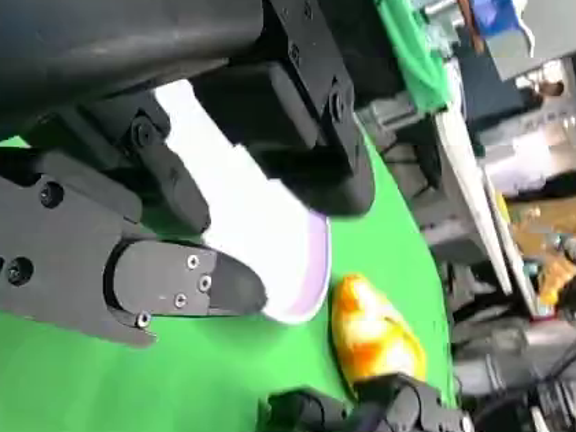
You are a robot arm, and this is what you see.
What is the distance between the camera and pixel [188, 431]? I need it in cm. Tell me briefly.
Looking through the camera, pixel [188, 431] is about 23.4 cm away.
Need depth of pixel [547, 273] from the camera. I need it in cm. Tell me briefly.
The estimated depth of pixel [547, 273] from the camera is 274.6 cm.
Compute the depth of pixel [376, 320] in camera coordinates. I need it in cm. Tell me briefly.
The camera is separated from pixel [376, 320] by 40.3 cm.
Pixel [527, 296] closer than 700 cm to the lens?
Yes.
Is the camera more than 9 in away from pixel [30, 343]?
No.
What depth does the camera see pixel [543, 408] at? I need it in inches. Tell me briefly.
Seen from the camera, pixel [543, 408] lies at a depth of 114.4 in.
